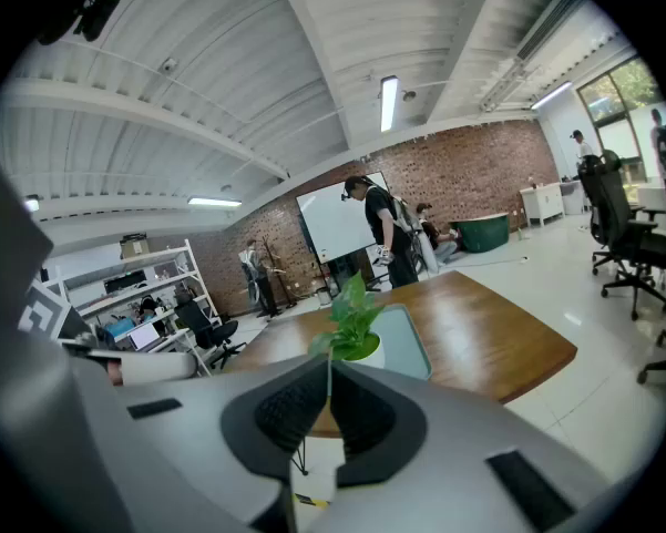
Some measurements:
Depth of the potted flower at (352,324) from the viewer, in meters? 0.315 meters
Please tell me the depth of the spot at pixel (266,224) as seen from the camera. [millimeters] 3897 millimeters
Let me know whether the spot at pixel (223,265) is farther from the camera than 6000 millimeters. No
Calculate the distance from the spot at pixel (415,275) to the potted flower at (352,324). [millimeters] 1305 millimeters
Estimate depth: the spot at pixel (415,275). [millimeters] 1420 millimeters
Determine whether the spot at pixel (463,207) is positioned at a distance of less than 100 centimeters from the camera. No
